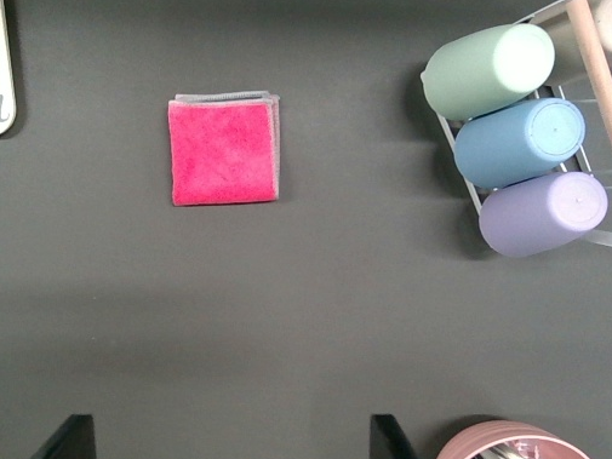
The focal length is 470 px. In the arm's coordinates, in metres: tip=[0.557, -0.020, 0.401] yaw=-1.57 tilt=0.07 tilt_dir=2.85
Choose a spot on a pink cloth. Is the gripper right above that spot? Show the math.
Pink cloth: at (224, 136)
Where the gripper would land: (248, 255)
Gap right in the image ≈ -0.023 m
Gap up in the image ≈ 0.136 m
Image right, in the arm's axes = (cos(yaw), sin(yaw)) = (cos(-1.57), sin(-1.57)) = (0.001, -1.000)
Image up, in the arm's axes = (-sin(yaw), cos(yaw)) = (1.000, 0.001)
Move = gap right · image right + gap up · image up = -0.023 · (0.001, -1.000) + 0.136 · (1.000, 0.001) = (0.136, 0.023) m
Goal = tip + move = (0.557, -0.020) + (0.136, 0.023) = (0.693, 0.003) m
Distance to move = √(0.136² + 0.023²) = 0.138 m
Lined up (within 0.02 m)? 0.138 ≥ 0.02, so no
